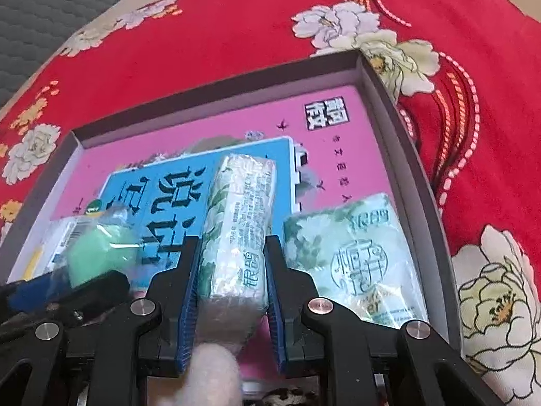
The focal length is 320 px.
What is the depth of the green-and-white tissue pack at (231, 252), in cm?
10.8
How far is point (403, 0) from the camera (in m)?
0.310
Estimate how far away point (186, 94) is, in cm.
27.6
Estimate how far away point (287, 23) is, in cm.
35.7
